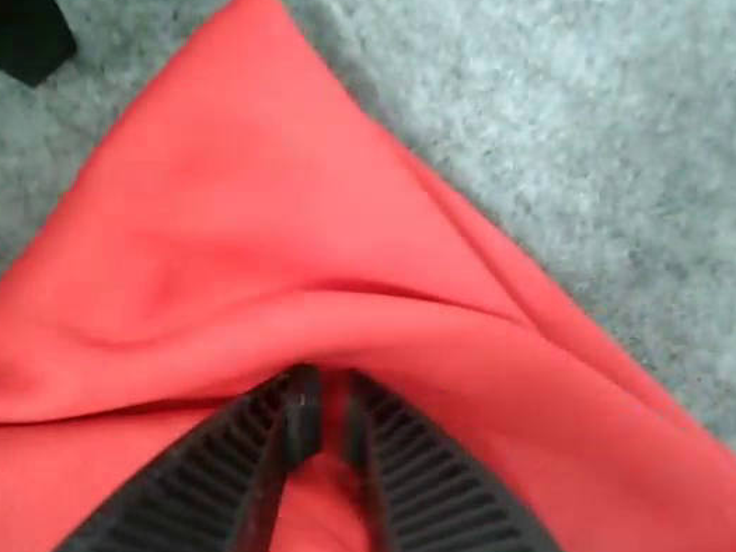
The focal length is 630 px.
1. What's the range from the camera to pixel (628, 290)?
About 14.5 cm.
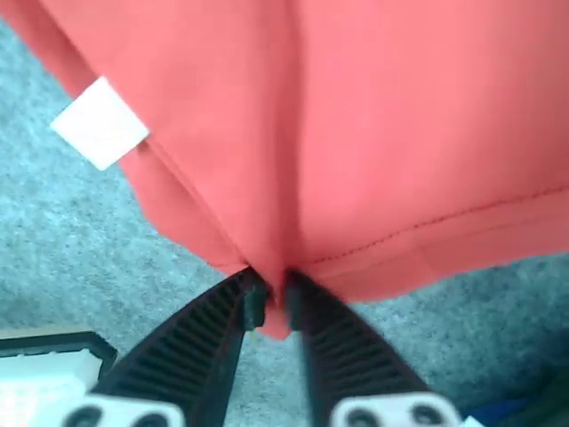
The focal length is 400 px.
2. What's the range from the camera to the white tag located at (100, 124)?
About 12.7 cm.
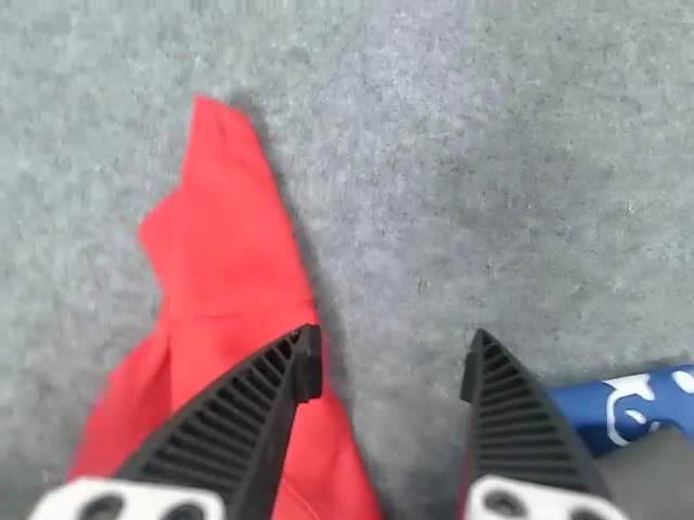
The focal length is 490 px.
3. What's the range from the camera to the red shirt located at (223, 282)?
About 22.3 cm.
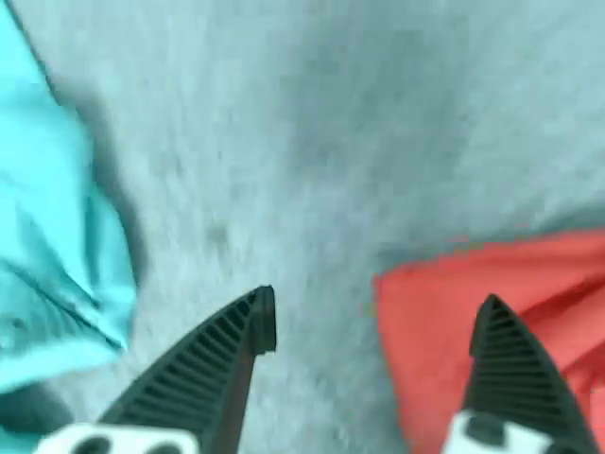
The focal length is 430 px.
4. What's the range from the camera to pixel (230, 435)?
About 9.0 cm.
